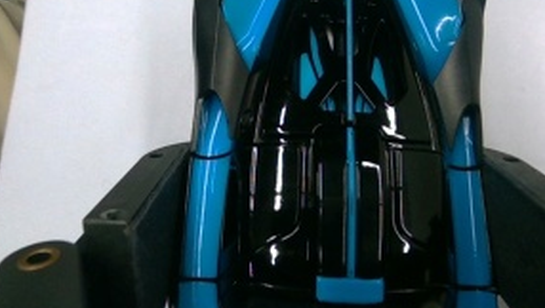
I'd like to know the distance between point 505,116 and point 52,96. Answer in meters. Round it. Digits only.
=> 0.14
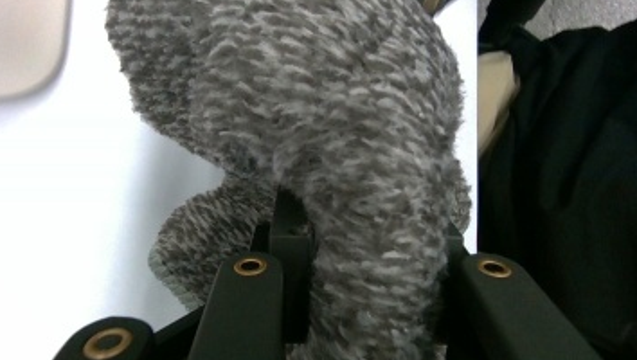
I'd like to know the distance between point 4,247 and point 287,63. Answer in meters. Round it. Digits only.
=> 0.23
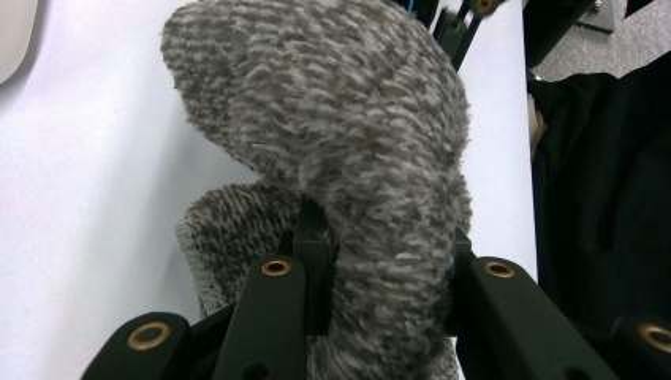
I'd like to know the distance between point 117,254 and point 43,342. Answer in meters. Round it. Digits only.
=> 0.04
